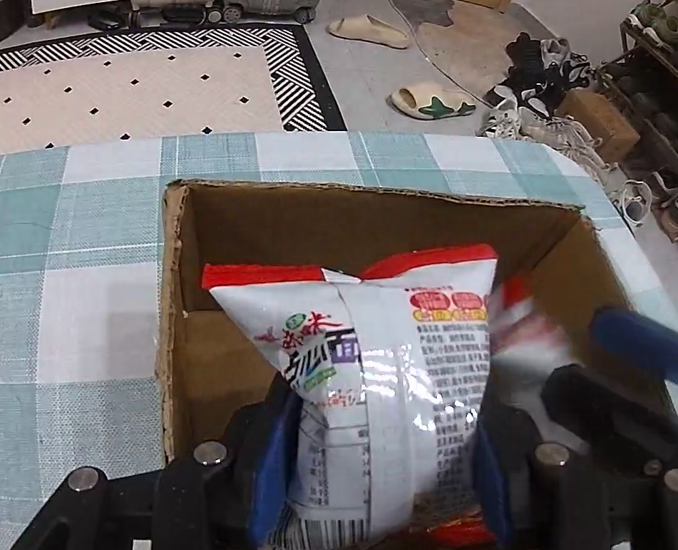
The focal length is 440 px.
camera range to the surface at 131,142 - 307 mm
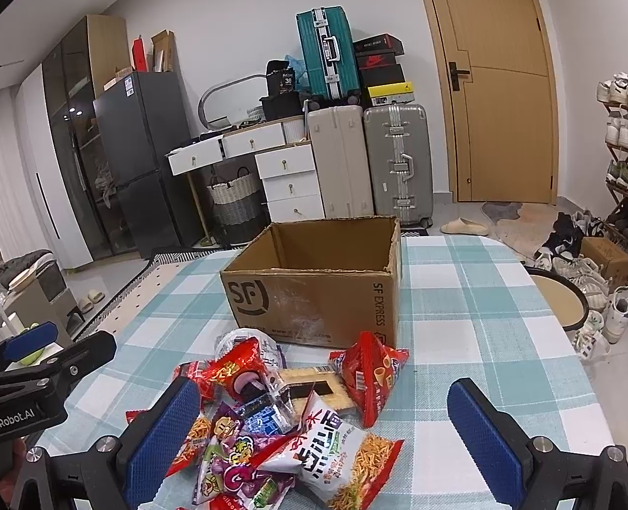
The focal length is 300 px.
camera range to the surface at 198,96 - 2082 mm
